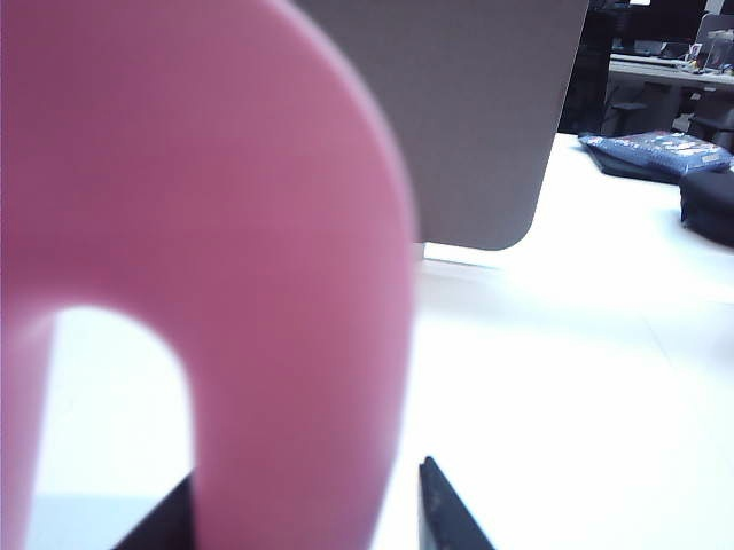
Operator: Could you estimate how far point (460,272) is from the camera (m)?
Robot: 0.493 meters
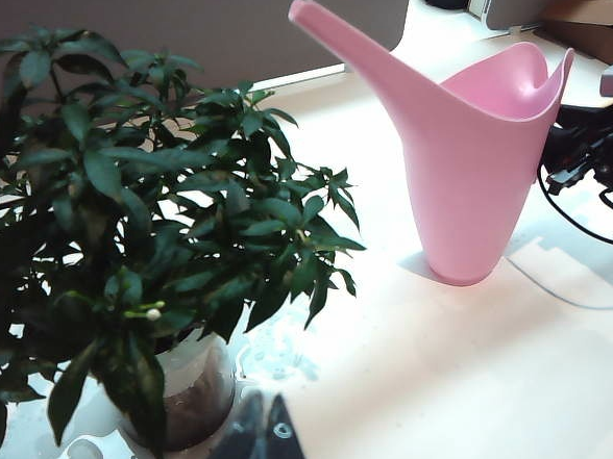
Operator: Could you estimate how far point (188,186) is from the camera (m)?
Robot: 0.196 meters
